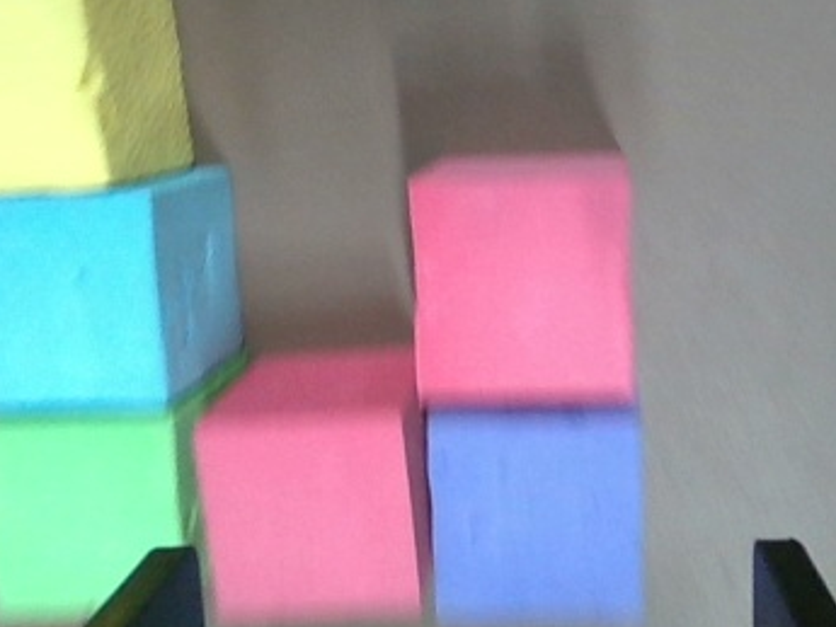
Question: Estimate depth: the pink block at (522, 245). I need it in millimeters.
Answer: 251 millimeters

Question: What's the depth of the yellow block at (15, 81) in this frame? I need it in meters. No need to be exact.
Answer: 0.25 meters

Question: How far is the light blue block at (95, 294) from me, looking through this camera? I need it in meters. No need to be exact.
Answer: 0.26 meters

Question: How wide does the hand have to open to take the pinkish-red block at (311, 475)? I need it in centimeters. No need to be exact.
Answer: 6 centimeters

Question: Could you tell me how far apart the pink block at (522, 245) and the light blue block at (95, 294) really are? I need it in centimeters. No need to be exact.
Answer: 12 centimeters

